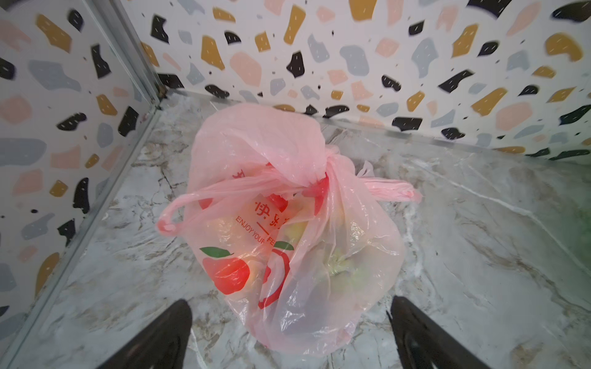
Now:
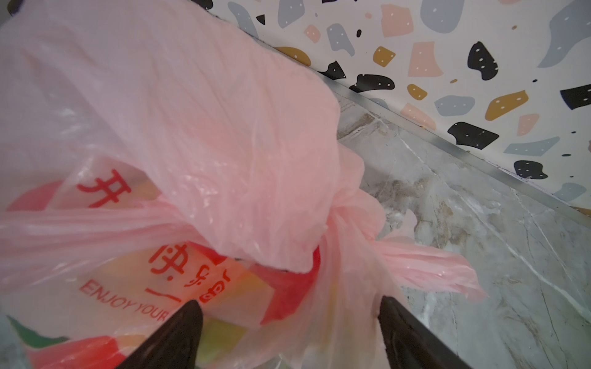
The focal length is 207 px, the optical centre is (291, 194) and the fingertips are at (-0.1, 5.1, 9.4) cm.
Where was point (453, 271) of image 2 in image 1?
[398, 186]
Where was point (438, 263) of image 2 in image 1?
[389, 184]
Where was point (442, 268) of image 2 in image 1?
[392, 185]
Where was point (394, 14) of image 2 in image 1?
[335, 74]
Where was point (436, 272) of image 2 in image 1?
[389, 188]
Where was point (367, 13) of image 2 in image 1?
[320, 77]
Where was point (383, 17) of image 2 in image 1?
[329, 77]
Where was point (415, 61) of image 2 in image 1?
[355, 92]
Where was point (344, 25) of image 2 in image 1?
[310, 85]
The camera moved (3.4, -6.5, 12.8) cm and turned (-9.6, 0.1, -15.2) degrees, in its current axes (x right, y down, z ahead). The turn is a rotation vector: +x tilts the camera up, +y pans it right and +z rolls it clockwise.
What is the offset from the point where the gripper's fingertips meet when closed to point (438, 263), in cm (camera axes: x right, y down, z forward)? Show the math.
Match in image 1: (389, 184)
Lens distortion: small
With the camera's turn undone = (389, 184) rotated by (9.6, -0.1, 15.2) degrees = (393, 176)
Parallax in y = 176 − 263 = -87 px
Pixels from centre = 176 − 194 = -18 px
Depth = (focal length × move down − pixels from centre × move ahead) ÷ parallax = (207 × (-6.5) − (-18) × 12.8) ÷ (-87) = (-1345.5 − (-230.4)) ÷ (-87) = -1115.1 ÷ (-87) = 12.8 cm
Right of the camera ≈ 9.1 cm
Down from the camera ≈ 4.0 cm
From the fingertips = (right, down, depth) − fingertips = (9.1, 4.0, 12.8) − (-0.1, 5.1, 9.4) = (9.2, -1.1, 3.4) cm
Would the fingertips close on that exact spot? no
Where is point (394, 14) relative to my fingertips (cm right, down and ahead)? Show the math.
Match in image 1: (335, 74)
Lens distortion: small, but non-square pixels can throw off triangulation
Depth by eye ≈ 20.1 cm
Right of the camera ≈ 10.0 cm
Down from the camera ≈ -16.3 cm
From the fingertips = (right, down, depth) − fingertips = (10.0, -16.3, 20.1) − (-0.1, 5.1, 9.4) = (10.1, -21.4, 10.7) cm
Would the fingertips close on that exact spot? no
